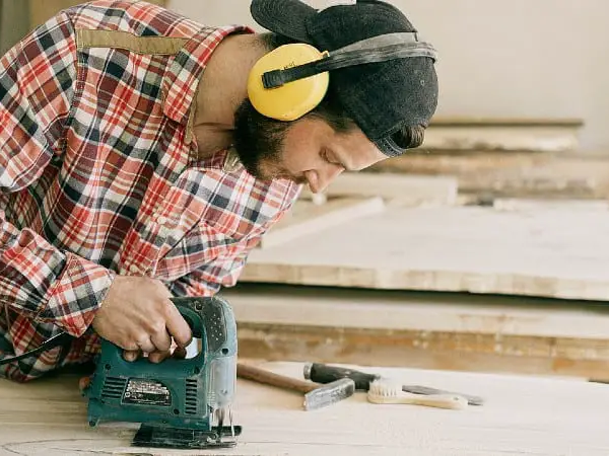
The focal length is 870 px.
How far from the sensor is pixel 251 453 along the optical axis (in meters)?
1.80

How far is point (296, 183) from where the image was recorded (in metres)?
2.14

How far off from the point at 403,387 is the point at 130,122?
0.91 meters

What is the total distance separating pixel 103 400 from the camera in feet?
6.13

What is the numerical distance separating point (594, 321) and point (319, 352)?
87 centimetres

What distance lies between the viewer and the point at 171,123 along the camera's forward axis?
77.3 inches

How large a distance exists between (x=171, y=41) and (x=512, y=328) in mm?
1440

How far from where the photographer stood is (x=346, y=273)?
281 centimetres

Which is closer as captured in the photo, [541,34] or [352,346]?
[352,346]

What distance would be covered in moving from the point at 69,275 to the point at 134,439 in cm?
38

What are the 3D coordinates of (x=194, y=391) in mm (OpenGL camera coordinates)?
(-234, -348, -1844)

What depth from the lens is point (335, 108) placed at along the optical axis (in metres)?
1.81

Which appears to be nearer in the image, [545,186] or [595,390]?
[595,390]

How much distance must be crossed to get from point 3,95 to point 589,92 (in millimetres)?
3693

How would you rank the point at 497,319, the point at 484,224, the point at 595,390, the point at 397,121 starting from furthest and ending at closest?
1. the point at 484,224
2. the point at 497,319
3. the point at 595,390
4. the point at 397,121

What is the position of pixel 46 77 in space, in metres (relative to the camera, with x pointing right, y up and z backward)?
(-0.54, 0.32, -1.83)

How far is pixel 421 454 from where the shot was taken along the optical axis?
1.80 m

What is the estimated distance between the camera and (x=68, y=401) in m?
2.04

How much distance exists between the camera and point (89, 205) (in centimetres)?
196

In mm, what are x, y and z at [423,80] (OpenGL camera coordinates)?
(242, 299, -1766)

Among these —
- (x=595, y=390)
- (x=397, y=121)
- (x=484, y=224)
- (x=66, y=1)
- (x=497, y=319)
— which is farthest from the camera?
(x=66, y=1)

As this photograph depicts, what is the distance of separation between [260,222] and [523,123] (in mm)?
2740
